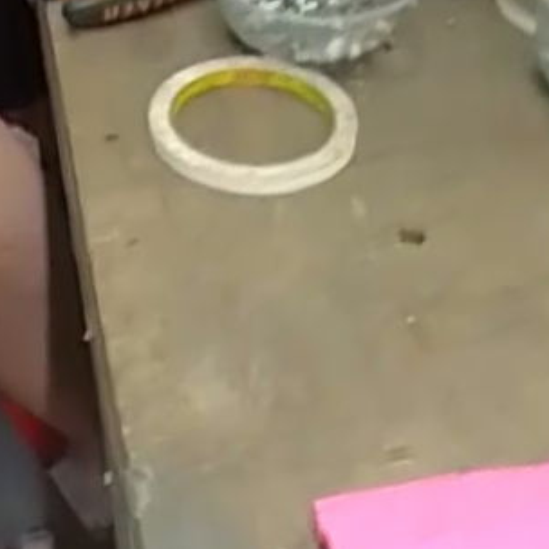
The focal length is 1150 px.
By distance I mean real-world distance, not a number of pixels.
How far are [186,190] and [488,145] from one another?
152mm

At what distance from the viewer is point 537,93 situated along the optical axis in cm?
58.7

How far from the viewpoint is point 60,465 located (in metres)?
1.221

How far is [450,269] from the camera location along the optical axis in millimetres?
485

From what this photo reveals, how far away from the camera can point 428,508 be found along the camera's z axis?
1.268 feet

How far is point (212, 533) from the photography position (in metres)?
0.387

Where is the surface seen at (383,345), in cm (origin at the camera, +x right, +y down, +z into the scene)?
(4.3, 2.8, 45.2)

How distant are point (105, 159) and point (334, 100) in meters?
0.114

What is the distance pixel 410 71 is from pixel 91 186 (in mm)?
196

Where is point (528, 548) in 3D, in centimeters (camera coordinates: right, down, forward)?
(8.4, 9.0, 37.8)

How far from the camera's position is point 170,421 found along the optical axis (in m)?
0.423

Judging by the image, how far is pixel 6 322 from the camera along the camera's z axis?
2.532 feet

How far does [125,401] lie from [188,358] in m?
0.035

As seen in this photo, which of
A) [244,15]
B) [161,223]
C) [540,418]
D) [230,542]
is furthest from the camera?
[244,15]

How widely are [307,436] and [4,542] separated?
0.671 m

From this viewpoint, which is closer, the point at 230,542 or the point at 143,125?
the point at 230,542

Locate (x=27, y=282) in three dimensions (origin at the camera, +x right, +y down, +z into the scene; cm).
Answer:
(-15.5, 0.5, 73.1)

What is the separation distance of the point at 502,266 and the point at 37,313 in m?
0.371

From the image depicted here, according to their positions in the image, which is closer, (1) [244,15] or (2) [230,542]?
(2) [230,542]

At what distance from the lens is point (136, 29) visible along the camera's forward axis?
603 millimetres

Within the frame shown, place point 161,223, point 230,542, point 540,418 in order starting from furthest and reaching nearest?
1. point 161,223
2. point 540,418
3. point 230,542

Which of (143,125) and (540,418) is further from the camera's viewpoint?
(143,125)

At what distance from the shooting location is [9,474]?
3.132 ft
